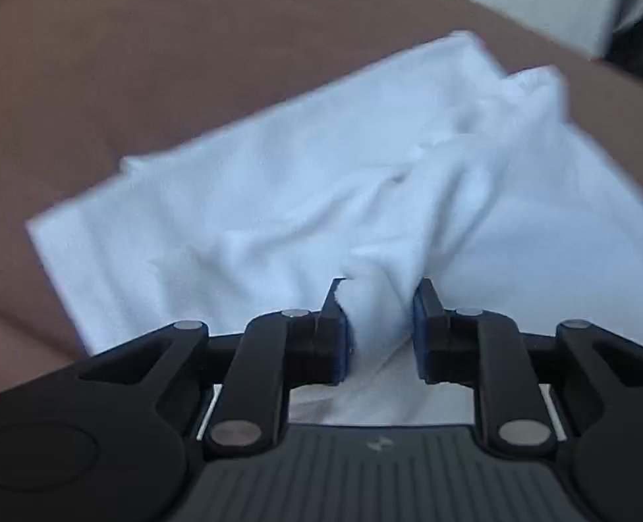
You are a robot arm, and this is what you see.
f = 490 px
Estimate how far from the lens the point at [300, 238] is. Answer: Somewhere near 19.4 cm.
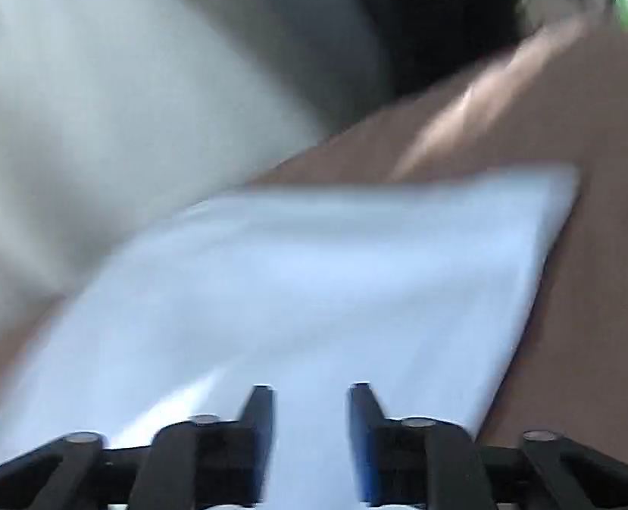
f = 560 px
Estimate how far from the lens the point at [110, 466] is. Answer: Somewhere near 8.3 cm.
